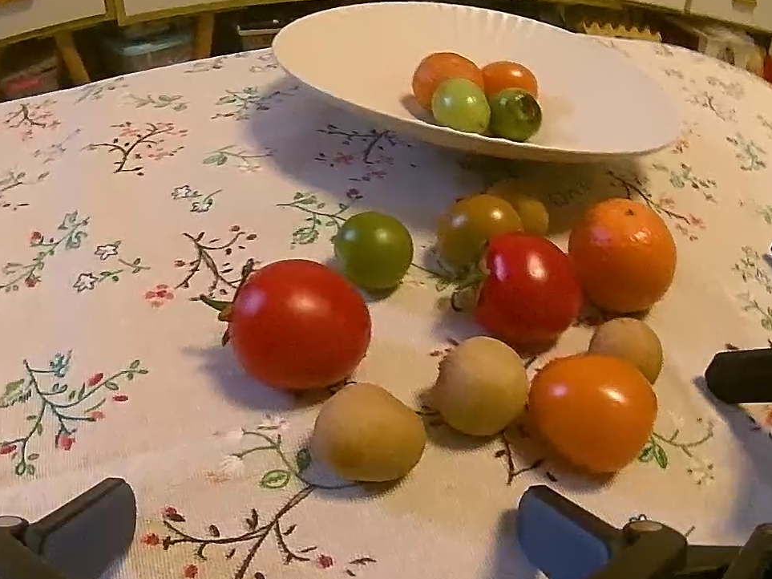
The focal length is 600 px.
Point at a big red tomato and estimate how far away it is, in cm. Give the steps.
Position in the image: (301, 324)
Endpoints: (228, 325), (371, 325)
Span in the image = 371 − 228 = 143 px
Physical span ≈ 4.0 cm
Depth = focal length × physical span ÷ span in the image = 600 × 4.0 ÷ 143 = 16.8 cm
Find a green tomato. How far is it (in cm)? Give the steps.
Position in the image: (374, 249)
Endpoints: (338, 229), (407, 271)
Span in the image = √((407 − 338)² + (271 − 229)²) = 81 px
Physical span ≈ 2.7 cm
Depth = focal length × physical span ÷ span in the image = 600 × 2.7 ÷ 81 = 20.0 cm
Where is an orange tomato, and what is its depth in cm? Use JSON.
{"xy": [593, 412], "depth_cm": 14.4}
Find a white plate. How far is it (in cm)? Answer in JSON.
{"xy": [345, 51], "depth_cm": 29.9}
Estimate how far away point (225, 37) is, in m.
1.081
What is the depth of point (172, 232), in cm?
22.8
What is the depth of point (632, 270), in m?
0.181
